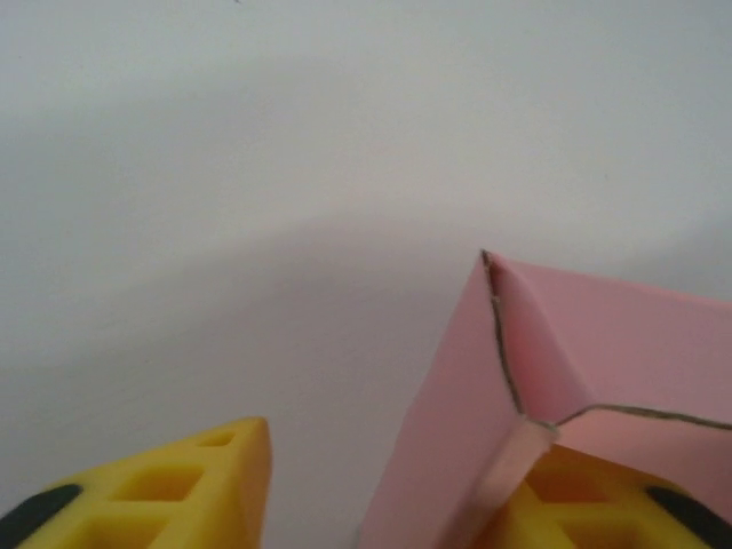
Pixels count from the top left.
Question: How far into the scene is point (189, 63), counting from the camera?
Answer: approx. 20.2 centimetres

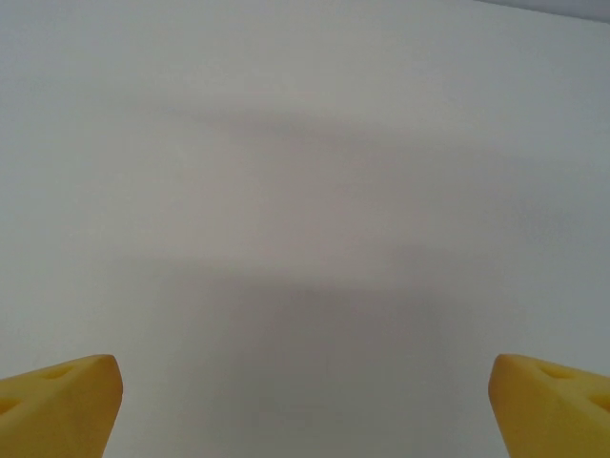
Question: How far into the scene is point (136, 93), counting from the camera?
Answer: approx. 22.2 centimetres

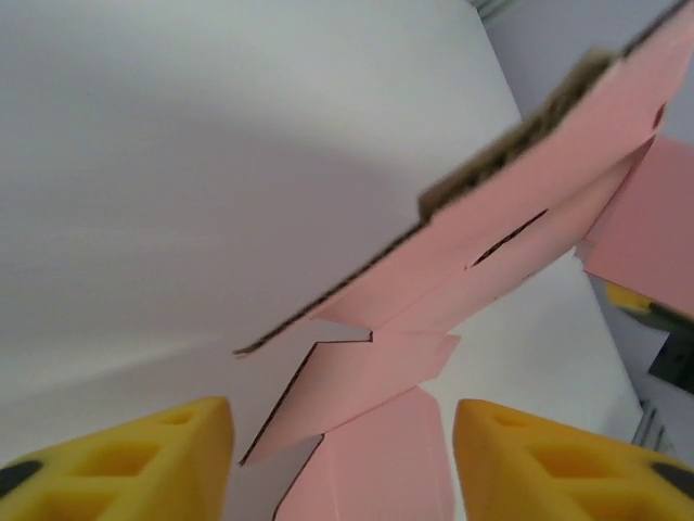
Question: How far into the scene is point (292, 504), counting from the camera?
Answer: approx. 20.1 centimetres

